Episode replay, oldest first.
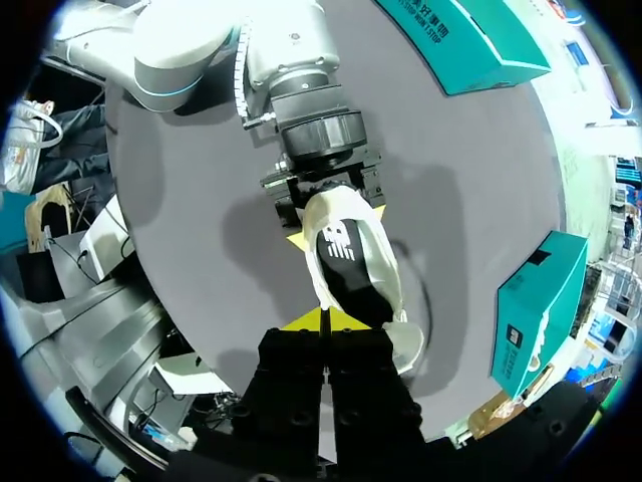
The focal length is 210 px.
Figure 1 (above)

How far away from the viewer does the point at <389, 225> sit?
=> 30 centimetres
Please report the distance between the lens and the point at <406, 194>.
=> 29 centimetres
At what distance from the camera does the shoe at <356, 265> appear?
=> 26 centimetres
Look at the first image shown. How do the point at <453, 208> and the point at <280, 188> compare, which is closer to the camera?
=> the point at <280, 188>
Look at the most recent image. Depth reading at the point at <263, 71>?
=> 15 centimetres
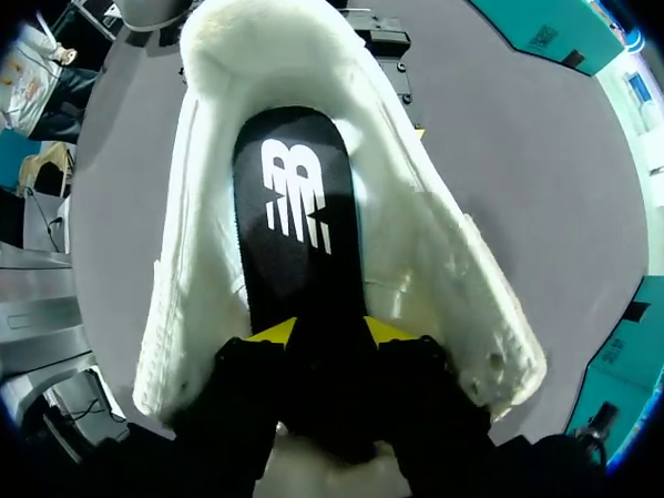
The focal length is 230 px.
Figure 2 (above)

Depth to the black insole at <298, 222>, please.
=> 11 centimetres
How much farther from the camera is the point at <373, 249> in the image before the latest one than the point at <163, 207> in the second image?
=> 8 centimetres
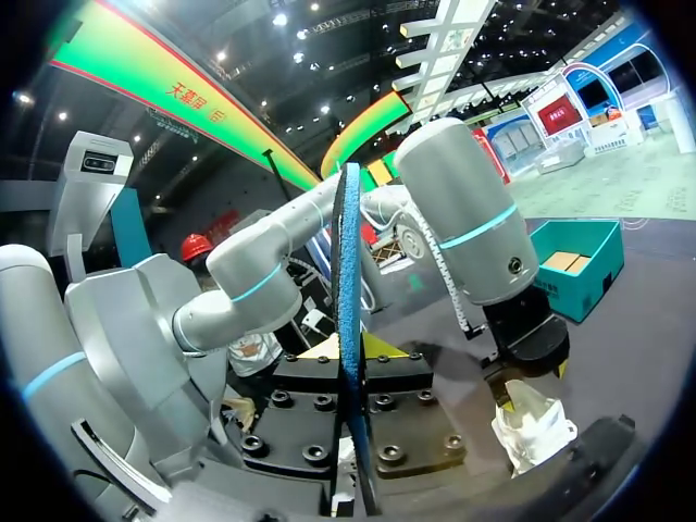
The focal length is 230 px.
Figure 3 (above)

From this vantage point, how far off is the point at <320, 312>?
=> 240 centimetres
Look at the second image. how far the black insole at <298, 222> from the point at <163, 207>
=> 13 centimetres
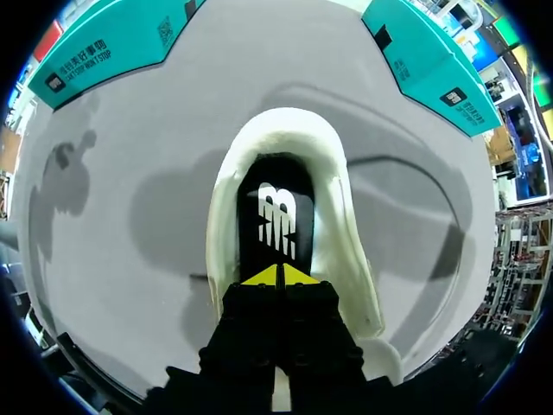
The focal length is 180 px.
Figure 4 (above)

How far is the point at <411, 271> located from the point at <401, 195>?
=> 11 centimetres
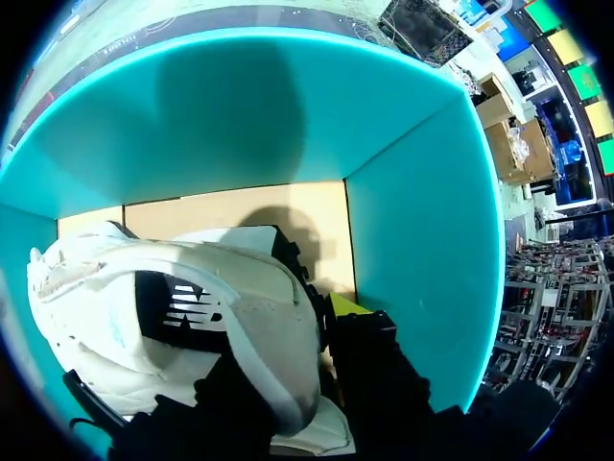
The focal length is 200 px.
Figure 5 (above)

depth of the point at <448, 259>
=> 8 centimetres
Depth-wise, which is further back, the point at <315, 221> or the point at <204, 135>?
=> the point at <315, 221>
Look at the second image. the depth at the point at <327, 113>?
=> 10 centimetres
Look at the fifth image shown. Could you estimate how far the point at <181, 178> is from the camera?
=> 11 centimetres
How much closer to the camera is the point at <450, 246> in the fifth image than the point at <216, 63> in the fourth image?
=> 11 centimetres
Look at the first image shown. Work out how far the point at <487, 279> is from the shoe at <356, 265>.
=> 30 centimetres
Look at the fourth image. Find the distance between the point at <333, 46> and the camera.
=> 23 centimetres
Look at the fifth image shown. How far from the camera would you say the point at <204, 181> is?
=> 13 centimetres
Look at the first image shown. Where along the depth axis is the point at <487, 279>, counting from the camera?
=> 33 centimetres
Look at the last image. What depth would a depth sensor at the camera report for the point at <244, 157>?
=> 10 centimetres
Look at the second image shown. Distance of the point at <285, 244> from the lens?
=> 11 centimetres
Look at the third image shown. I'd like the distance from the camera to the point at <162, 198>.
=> 567 centimetres
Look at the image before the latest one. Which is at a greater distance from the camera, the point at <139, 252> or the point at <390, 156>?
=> the point at <390, 156>
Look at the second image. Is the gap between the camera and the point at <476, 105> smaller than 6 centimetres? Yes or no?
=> no
